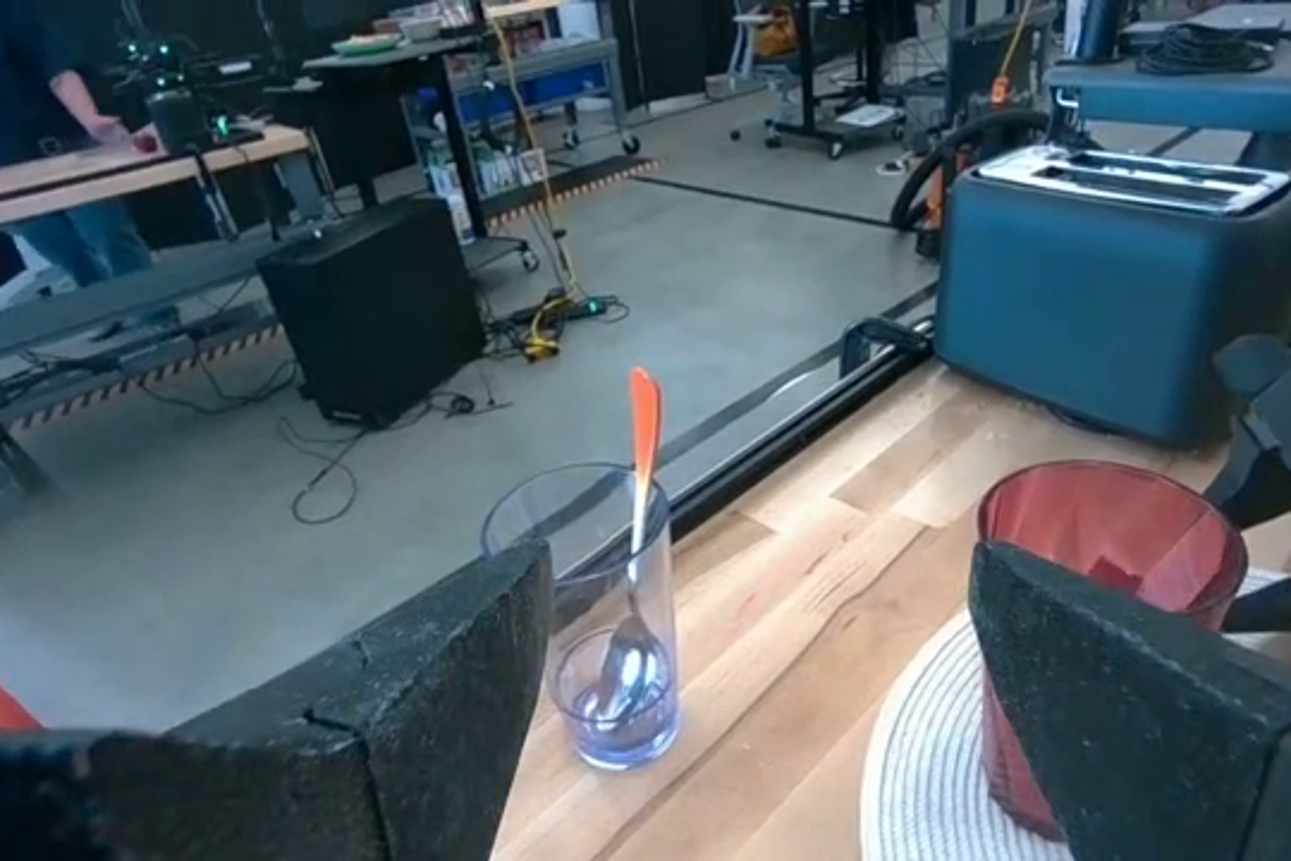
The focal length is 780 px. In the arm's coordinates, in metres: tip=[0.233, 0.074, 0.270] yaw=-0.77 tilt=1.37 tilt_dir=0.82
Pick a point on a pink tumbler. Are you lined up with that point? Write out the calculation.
Pink tumbler: at (1103, 517)
Spot straight below the gripper: below the picture
Offset right in the picture: about 0.151 m
Offset up in the picture: about 0.176 m
Picture right, in the arm's axes = (cos(yaw), sin(yaw)) = (cos(-0.77), sin(-0.77)) = (0.718, -0.696)
Picture up, in the arm's axes = (-sin(yaw), cos(yaw)) = (0.696, 0.718)
Move = offset right * picture right + offset up * picture up = 0.151 * (0.718, -0.696) + 0.176 * (0.696, 0.718) = (0.231, 0.021) m
New position = tip + move = (0.233, 0.074) + (0.231, 0.021) = (0.464, 0.095) m
Distance to move = sqrt(0.231^2 + 0.021^2) = 0.232 m
Lined up (within 0.02 m)? 0.232 >= 0.02, so no
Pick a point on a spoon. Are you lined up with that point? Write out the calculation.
Spoon: at (634, 646)
Spot straight below the gripper: below the picture
Offset right in the picture: about -0.053 m
Offset up in the picture: about 0.173 m
Picture right, in the arm's axes = (cos(yaw), sin(yaw)) = (cos(-0.77), sin(-0.77)) = (0.718, -0.696)
Picture up, in the arm's axes = (-sin(yaw), cos(yaw)) = (0.696, 0.718)
Move = offset right * picture right + offset up * picture up = -0.053 * (0.718, -0.696) + 0.173 * (0.696, 0.718) = (0.082, 0.161) m
New position = tip + move = (0.233, 0.074) + (0.082, 0.161) = (0.315, 0.235) m
Distance to move = sqrt(0.082^2 + 0.161^2) = 0.181 m
Lined up (within 0.02 m)? 0.181 >= 0.02, so no
